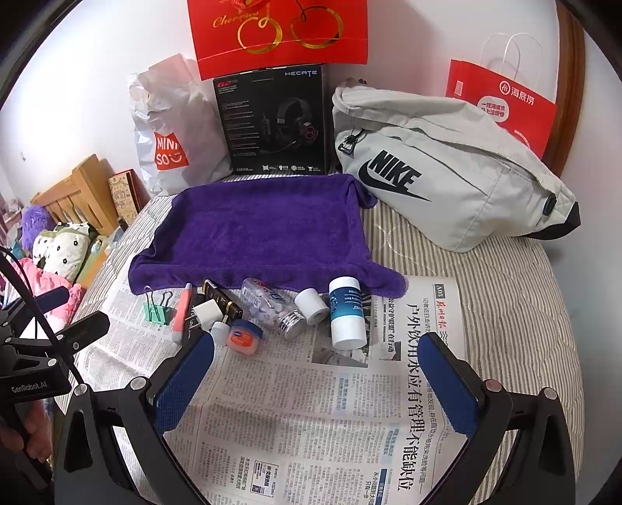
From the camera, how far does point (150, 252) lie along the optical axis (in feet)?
1.022

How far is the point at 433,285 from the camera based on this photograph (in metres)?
0.274

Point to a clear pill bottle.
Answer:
[272,307]

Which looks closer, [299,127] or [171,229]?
[171,229]

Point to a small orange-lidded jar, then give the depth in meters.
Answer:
(243, 336), 0.240 meters

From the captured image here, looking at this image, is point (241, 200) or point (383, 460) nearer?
point (383, 460)

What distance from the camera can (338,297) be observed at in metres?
0.249

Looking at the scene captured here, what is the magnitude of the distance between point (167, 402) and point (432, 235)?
0.360 meters

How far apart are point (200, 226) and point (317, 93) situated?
12.20 inches

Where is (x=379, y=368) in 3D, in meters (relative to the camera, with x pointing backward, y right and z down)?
(-0.227, 0.066, 0.108)

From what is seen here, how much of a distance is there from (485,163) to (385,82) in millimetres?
283

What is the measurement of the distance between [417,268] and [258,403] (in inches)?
10.17

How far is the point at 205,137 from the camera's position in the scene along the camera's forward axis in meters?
0.391

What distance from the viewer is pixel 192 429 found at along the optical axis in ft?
0.588

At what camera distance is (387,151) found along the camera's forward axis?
1.072 feet

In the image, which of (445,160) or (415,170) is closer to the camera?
(445,160)

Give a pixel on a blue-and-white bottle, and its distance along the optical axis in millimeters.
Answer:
(346, 312), 236 millimeters

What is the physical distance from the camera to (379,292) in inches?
10.97

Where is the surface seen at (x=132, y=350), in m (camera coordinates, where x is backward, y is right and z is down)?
(-0.239, -0.250, 0.117)

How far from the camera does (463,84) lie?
0.833 ft
